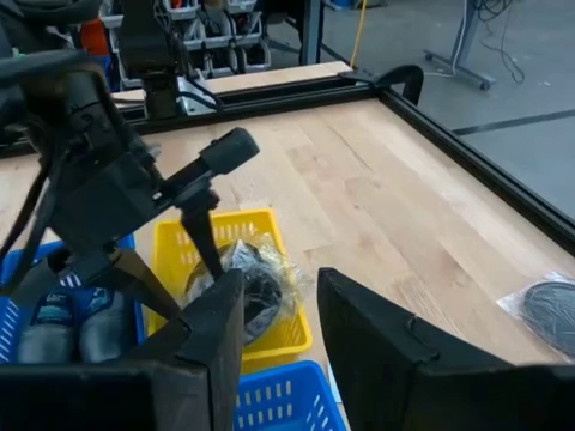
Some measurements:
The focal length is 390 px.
Along where the gripper points, the separation between its tips and the blue tray at x=8, y=317 is 6.4 inches.
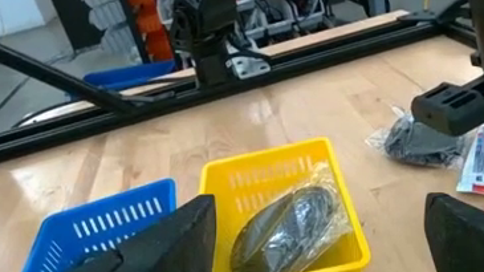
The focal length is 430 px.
Along where the gripper points, the separation between its tips and the yellow tray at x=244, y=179 is 9.8 inches.
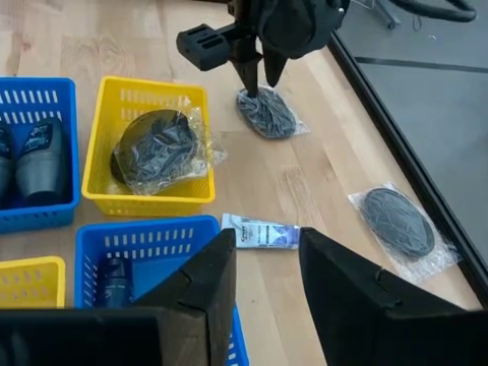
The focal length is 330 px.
Along where the gripper points, the separation between its tips and the black frame rail is 8.5 inches.
